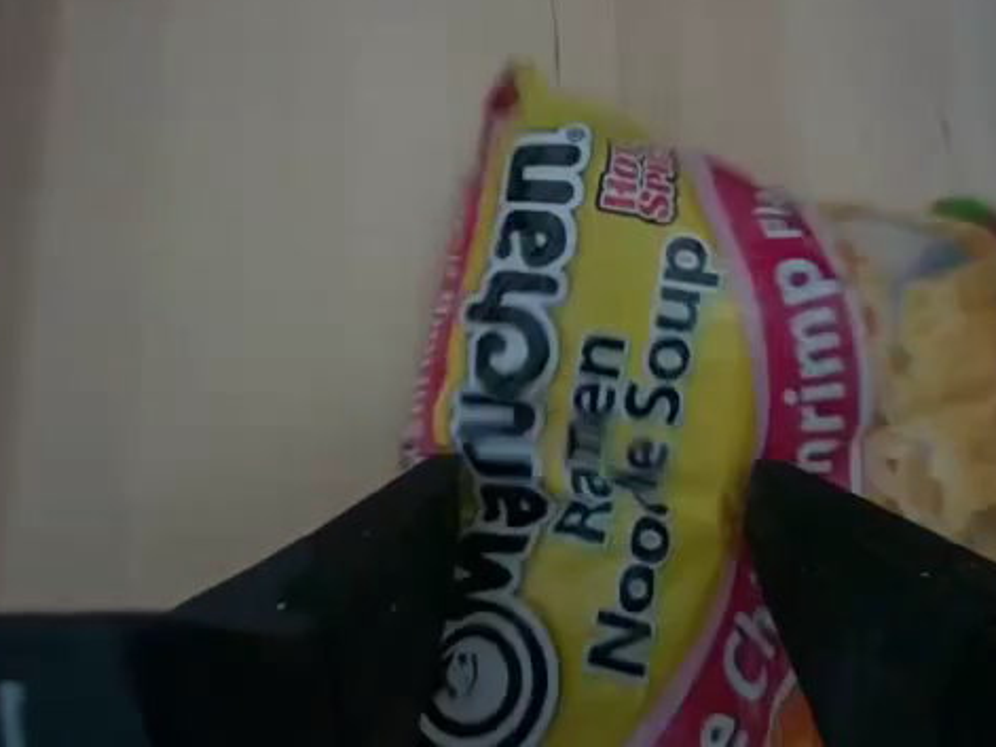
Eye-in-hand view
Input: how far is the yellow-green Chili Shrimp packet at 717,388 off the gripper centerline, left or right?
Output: Approximately 0.014 metres to the right.
